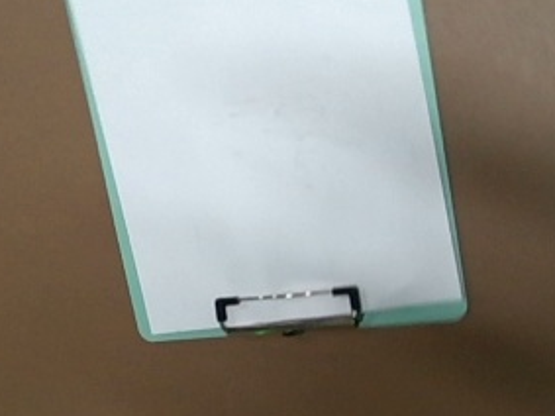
Camera-to-surface at x=150, y=222 range? Give it in millimetres. 504
Along the viewing direction, how far away is the surface at x=489, y=232? Give it in millimetres. 441
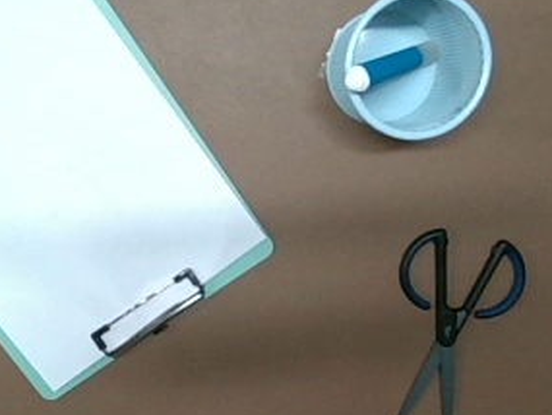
Camera-to-surface at x=359, y=152 range? Give it in millimetres. 574
Along the viewing direction, how far away is the surface at x=229, y=260? Give it in millimetres. 576
